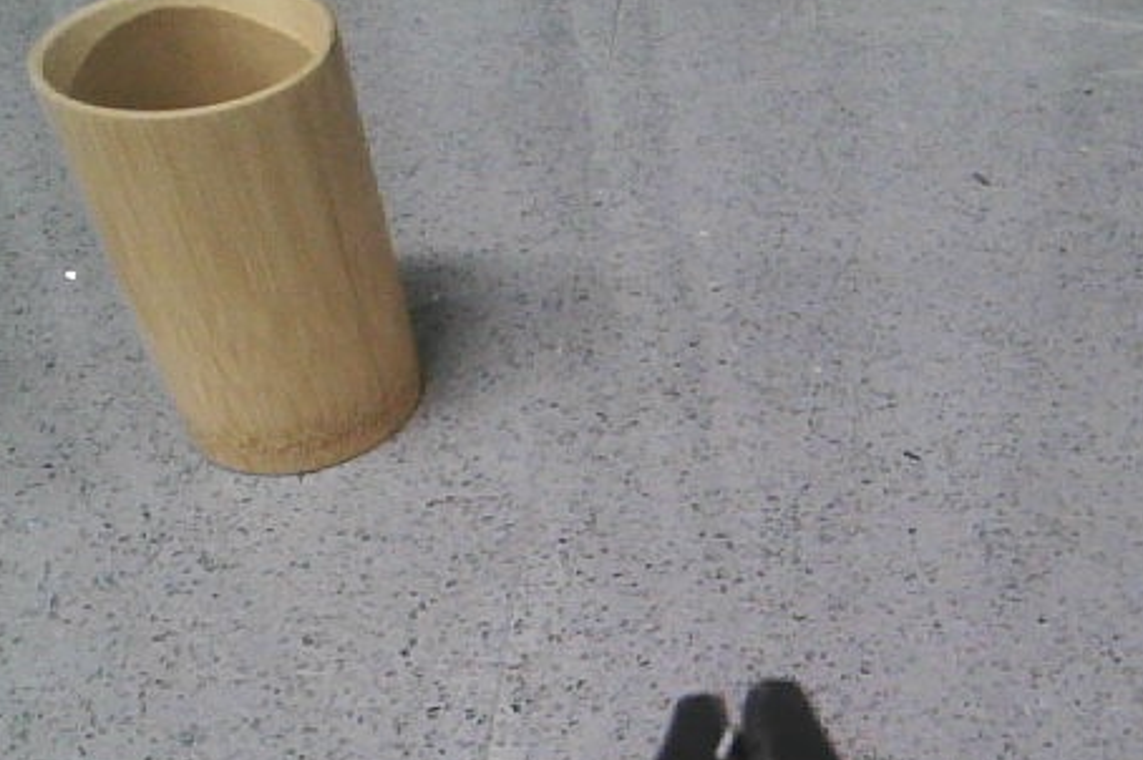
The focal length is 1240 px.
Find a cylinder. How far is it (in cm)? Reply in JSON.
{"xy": [232, 76], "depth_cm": 37.9}
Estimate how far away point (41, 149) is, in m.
0.542
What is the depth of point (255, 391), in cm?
37.0
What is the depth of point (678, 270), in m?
0.481
